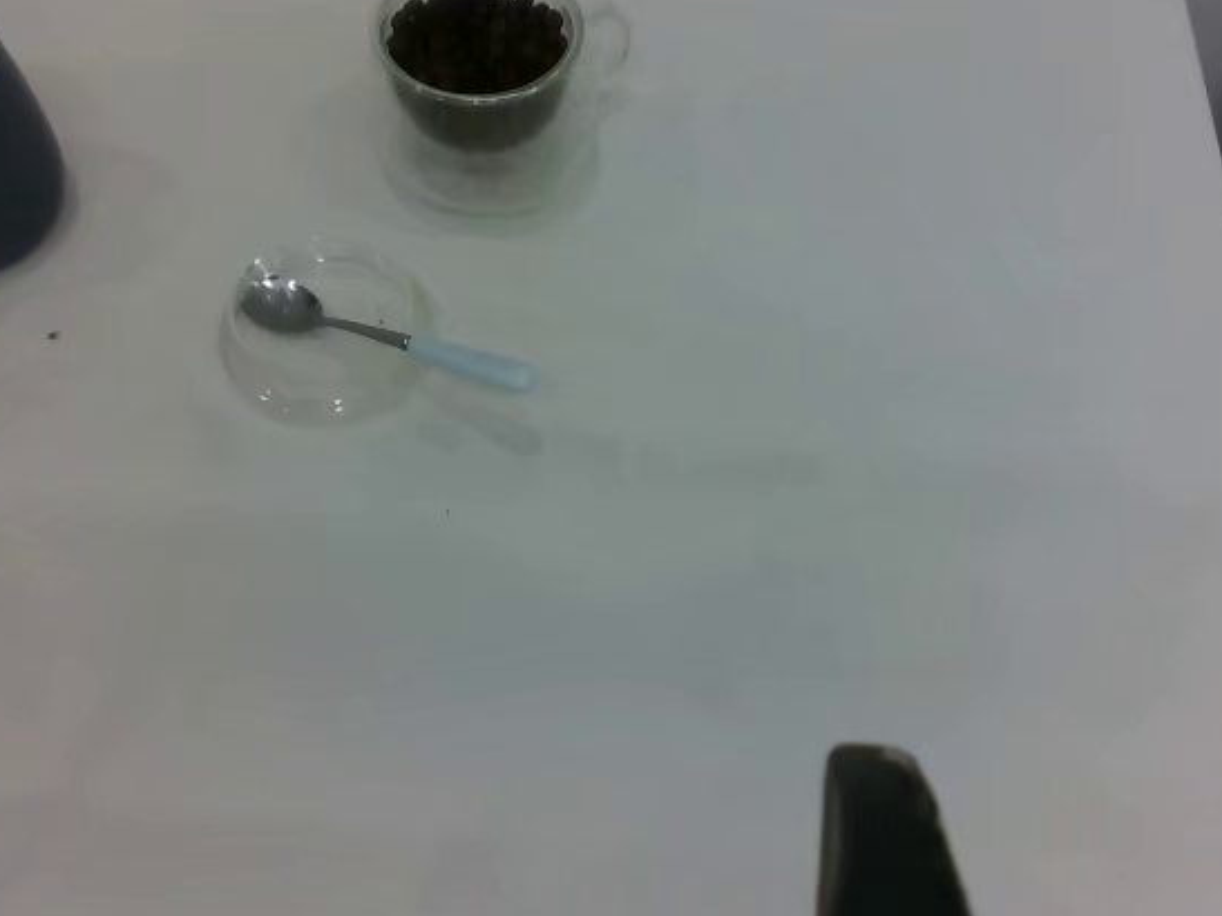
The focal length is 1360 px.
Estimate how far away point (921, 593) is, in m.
0.515
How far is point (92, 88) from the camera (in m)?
0.635
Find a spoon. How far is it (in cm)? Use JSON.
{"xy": [278, 300], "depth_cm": 57.2}
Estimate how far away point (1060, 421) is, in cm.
55.9
